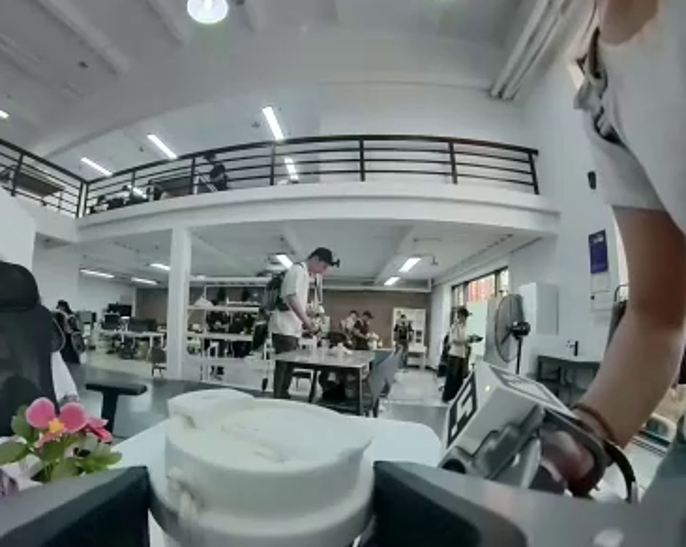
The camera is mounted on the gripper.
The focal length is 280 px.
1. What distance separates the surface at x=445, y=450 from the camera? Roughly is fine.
0.2 m.
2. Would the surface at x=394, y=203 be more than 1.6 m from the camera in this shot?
Yes.
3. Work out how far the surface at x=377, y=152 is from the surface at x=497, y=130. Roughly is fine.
2.1 m.
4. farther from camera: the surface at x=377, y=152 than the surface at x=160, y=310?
No.
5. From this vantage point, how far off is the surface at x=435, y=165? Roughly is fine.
4.4 m.
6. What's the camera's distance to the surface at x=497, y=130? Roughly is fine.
4.5 m.
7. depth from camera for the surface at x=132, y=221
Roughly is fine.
3.9 m.
